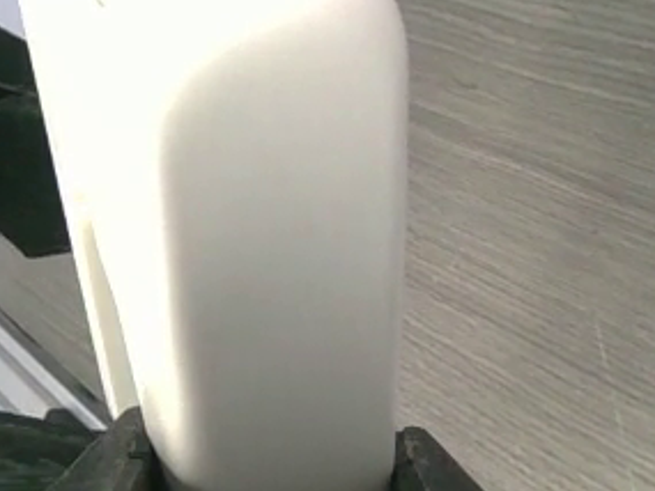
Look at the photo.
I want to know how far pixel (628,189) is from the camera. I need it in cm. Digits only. 36.8
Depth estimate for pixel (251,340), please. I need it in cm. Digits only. 10.0
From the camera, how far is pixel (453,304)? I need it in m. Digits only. 0.418
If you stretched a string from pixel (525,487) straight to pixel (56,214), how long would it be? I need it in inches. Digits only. 9.6
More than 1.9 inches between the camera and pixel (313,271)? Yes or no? yes
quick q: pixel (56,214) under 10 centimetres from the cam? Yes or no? no
